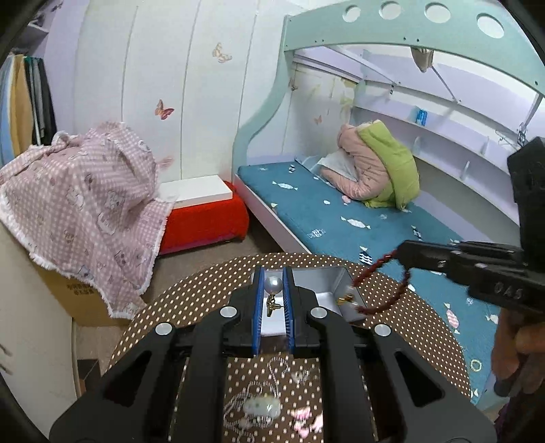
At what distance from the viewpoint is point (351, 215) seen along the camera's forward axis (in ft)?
3.744

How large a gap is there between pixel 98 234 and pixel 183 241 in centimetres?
70.0

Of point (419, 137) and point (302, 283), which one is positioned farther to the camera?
point (419, 137)

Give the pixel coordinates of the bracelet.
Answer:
(378, 293)

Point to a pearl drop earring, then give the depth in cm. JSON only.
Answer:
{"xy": [274, 285], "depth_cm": 11.9}

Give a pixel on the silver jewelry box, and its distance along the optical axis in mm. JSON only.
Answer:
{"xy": [332, 280], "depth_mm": 309}

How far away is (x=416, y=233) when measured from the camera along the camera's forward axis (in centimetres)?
107.4

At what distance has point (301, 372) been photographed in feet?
0.699

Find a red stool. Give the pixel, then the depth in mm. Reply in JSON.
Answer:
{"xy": [204, 218], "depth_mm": 1196}

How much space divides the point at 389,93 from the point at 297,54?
2.913 ft

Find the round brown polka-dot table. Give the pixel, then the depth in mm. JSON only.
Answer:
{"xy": [204, 296], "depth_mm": 297}

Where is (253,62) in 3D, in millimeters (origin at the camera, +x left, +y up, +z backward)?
(126, 1061, -1116)

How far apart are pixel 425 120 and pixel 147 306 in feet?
6.171

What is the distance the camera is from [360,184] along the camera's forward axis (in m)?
1.252

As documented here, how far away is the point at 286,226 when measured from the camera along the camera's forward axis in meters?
1.023

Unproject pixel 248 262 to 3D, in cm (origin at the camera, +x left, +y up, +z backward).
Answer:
(4.3, -7.7, -37.0)

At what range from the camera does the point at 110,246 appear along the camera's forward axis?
56.1cm

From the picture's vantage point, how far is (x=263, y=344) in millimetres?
210

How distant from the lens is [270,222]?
3.727ft

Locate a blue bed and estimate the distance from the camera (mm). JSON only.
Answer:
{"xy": [357, 222], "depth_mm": 1096}

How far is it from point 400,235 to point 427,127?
0.937 metres

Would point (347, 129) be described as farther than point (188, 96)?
Yes

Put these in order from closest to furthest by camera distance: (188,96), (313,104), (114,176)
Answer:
1. (114,176)
2. (188,96)
3. (313,104)
